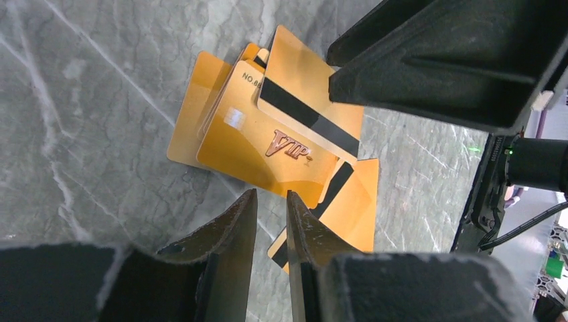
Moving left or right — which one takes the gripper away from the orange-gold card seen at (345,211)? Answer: left
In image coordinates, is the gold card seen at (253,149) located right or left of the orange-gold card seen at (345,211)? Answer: left
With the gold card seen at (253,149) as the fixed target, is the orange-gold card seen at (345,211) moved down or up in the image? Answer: up
